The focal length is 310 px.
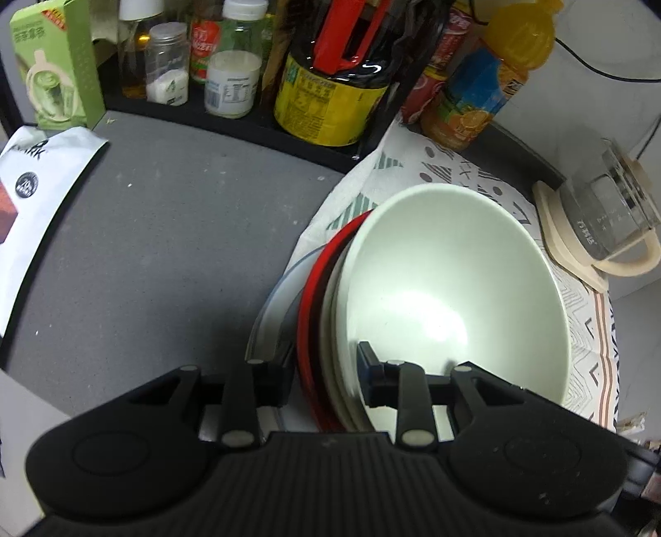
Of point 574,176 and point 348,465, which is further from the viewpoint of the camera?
point 574,176

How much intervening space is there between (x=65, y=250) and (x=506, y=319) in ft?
1.171

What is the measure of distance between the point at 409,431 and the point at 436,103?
1.370 ft

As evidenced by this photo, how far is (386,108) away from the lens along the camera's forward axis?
0.238 meters

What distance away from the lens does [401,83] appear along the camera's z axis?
0.211 meters

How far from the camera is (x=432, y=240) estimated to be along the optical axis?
0.578 ft

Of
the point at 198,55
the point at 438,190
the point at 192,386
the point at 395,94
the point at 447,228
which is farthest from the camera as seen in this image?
the point at 198,55

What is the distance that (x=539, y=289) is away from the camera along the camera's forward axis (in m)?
0.159

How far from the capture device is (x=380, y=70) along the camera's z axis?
0.717 feet

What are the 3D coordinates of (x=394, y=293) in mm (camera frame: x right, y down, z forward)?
(42, 11, 190)

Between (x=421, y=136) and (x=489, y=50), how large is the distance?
6.29 inches

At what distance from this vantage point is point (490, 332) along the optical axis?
18.9 centimetres

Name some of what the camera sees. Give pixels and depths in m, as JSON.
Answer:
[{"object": "grey tabletop", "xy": [165, 231], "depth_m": 0.235}, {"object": "nested bowls", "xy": [450, 289], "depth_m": 0.196}]

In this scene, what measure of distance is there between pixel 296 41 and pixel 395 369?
27.2 centimetres

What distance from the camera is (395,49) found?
0.205 m

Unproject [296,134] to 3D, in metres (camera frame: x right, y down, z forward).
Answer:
(-0.031, -0.139, 0.280)

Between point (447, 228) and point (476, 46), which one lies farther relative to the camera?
point (476, 46)

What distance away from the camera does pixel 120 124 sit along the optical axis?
0.257m
